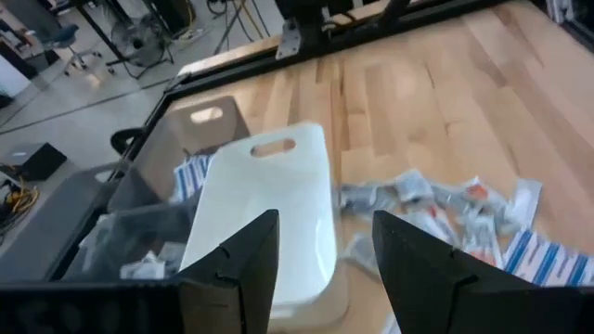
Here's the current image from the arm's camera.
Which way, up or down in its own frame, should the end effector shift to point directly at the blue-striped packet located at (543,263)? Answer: down
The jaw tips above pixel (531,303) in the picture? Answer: yes
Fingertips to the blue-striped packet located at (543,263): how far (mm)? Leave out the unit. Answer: 260
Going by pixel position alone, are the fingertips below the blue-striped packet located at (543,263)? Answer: no
